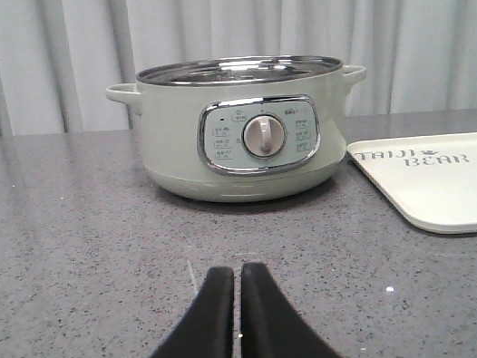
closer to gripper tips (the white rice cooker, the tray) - the white rice cooker
